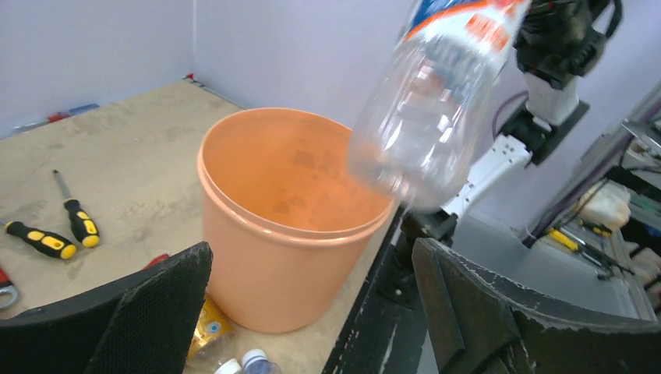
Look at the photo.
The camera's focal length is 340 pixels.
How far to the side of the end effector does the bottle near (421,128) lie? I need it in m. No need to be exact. Something like 0.05 m to the right.
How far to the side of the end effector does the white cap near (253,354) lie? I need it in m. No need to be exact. Something like 0.10 m to the left.
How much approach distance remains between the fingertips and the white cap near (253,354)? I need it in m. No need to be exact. 0.05 m.
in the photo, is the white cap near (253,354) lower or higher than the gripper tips The white cap near (253,354) is lower in the photo.
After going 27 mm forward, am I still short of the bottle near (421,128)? yep
